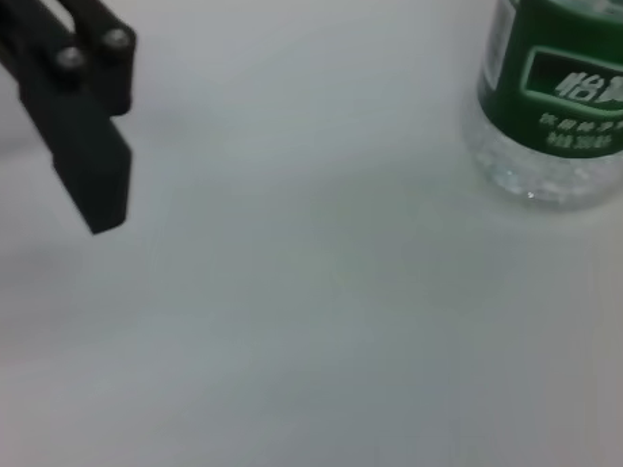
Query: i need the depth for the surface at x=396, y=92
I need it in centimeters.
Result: That's 31.9 centimeters.
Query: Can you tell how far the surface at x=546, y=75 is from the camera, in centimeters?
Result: Its depth is about 24.1 centimeters.
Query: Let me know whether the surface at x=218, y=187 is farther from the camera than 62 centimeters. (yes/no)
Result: No.
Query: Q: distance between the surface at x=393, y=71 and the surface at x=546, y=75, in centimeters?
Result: roughly 9.4 centimeters
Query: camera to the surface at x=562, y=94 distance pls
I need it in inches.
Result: The camera is 9.6 inches from the surface at x=562, y=94.
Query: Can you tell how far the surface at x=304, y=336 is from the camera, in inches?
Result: Maybe 10.0 inches.
